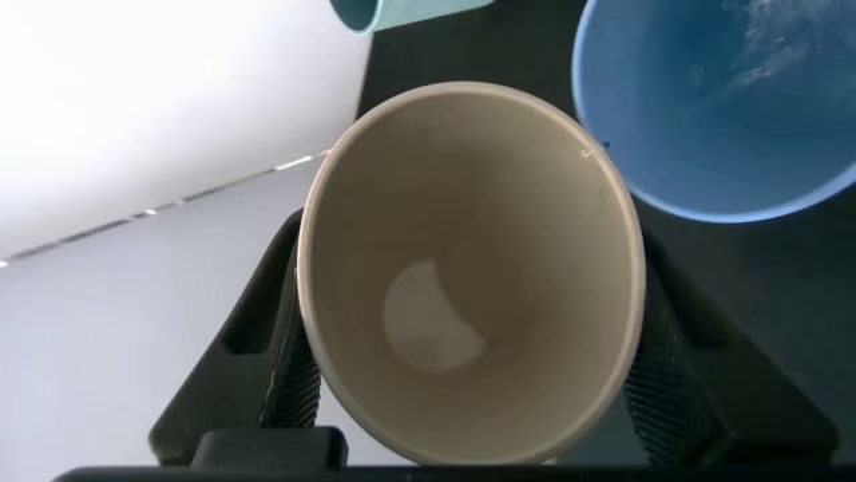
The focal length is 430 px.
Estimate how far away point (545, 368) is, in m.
0.102
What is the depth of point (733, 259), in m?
0.214
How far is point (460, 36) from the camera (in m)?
0.322
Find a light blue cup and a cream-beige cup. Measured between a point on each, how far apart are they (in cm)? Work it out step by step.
Light blue cup: at (714, 79), depth ~ 17.0 cm
Cream-beige cup: at (417, 347), depth ~ 13.4 cm
Difference across the image ~ 15.3 cm
Depth difference = 17.0 - 13.4 = 3.6 cm
Distance = sqrt(difference across the image**2 + depth difference**2) = sqrt(15.3**2 + 3.6**2) = 15.7 cm
